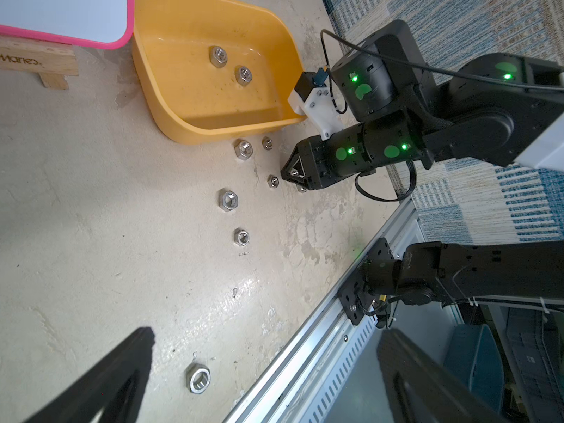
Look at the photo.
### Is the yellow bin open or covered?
The yellow bin is open at the top.

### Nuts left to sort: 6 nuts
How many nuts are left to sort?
There are 6 nuts left to sort.

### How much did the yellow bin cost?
The photo can't show what the yellow bin cost.

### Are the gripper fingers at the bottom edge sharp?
No, they're blurry.

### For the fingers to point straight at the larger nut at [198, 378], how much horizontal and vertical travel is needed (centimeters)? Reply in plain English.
The offset is 8.0 centimetres to the left and 19.7 centimetres down.

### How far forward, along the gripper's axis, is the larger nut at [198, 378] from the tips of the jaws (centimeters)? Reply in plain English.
Close to 9.4 centimetres.

